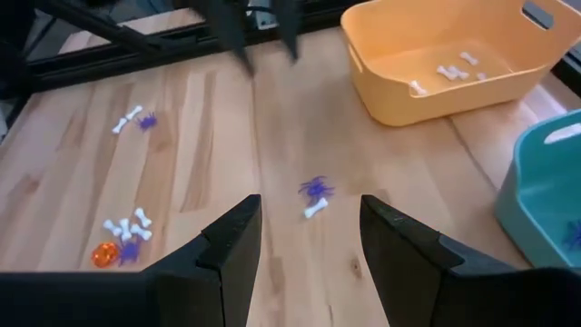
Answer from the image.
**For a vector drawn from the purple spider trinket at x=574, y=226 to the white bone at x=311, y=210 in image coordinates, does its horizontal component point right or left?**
left

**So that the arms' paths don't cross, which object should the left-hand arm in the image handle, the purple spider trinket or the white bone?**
the white bone

